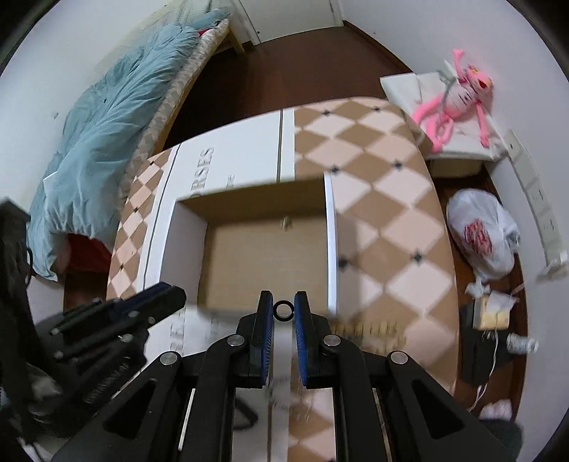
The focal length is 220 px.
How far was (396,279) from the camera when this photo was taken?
0.662 ft

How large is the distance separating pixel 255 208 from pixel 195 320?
0.162 m

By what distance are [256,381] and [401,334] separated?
0.179m

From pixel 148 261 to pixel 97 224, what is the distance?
20.8cm

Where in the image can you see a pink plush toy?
[459,103]

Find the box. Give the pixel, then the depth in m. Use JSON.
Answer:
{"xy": [263, 259], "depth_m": 0.252}

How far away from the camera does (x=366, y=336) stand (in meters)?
0.193

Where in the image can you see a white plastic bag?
[484,235]

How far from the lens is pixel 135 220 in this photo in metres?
0.363

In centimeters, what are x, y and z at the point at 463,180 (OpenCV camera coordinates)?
(65.8, -22.2, 57.4)

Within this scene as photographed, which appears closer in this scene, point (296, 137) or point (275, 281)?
point (275, 281)

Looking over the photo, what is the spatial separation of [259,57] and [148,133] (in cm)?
149.8

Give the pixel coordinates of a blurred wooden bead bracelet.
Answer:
(366, 329)

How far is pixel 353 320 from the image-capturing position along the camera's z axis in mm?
203

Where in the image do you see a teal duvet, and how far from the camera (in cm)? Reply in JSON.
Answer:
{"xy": [107, 142], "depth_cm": 37.8}

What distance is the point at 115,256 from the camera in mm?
352

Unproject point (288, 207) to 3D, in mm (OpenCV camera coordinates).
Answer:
(7, -39, 248)

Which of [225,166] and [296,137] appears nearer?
[296,137]

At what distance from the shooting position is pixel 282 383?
7.86 inches

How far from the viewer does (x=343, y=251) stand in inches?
9.03

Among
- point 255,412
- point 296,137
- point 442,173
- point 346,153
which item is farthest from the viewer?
point 442,173

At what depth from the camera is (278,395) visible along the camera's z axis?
19.6 centimetres
